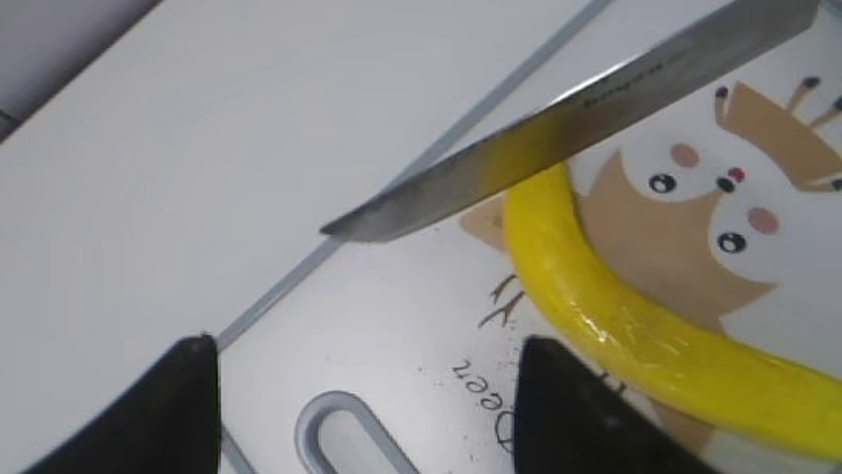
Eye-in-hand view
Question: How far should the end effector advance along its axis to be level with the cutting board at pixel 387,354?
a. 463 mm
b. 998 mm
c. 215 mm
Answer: c. 215 mm

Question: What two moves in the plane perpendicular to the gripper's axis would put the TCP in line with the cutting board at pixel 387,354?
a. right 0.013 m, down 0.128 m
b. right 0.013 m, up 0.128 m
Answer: a. right 0.013 m, down 0.128 m

